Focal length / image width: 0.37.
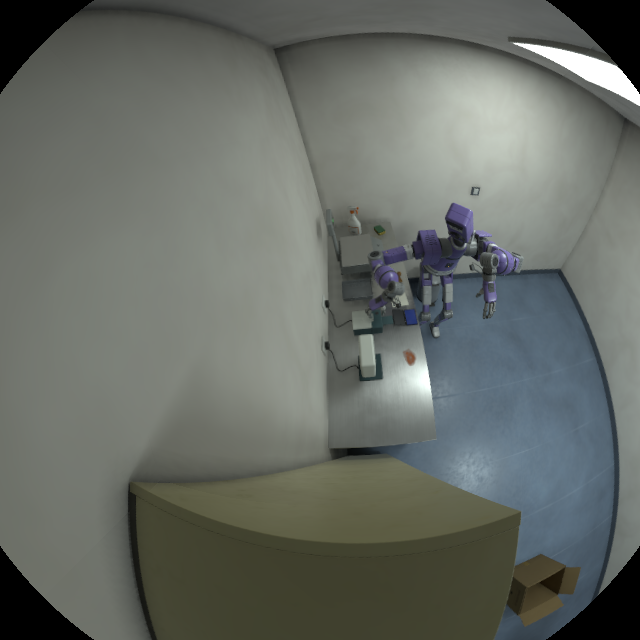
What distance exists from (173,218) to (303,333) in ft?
2.211

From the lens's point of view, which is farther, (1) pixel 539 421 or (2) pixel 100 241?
(1) pixel 539 421

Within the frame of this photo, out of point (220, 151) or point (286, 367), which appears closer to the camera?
point (220, 151)

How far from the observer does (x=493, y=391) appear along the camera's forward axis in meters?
1.750

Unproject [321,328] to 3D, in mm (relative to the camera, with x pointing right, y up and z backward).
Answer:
(8, -45, -1259)

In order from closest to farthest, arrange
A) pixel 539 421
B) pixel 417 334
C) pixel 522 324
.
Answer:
pixel 417 334 → pixel 539 421 → pixel 522 324

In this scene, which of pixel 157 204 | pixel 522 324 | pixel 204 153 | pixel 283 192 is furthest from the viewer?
pixel 522 324

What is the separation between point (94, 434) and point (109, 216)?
220 mm

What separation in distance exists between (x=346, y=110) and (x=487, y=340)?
2.392 metres

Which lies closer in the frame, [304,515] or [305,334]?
[304,515]

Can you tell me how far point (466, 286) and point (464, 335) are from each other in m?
0.659

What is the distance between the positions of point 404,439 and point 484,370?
4.777 feet

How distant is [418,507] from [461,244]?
1330mm

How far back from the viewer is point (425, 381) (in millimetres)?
1153

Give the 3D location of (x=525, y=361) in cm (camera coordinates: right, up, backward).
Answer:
(213.6, -43.1, -177.3)

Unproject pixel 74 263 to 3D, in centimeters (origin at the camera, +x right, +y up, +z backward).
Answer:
(-22.5, 5.2, -12.8)

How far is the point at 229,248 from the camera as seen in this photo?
423 mm

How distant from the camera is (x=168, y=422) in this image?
0.230 m

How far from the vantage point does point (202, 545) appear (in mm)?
109

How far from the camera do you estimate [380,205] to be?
1751 mm

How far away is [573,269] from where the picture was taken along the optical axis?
176.7 cm

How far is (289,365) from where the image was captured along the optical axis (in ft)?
2.302

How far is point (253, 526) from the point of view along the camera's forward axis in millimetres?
124
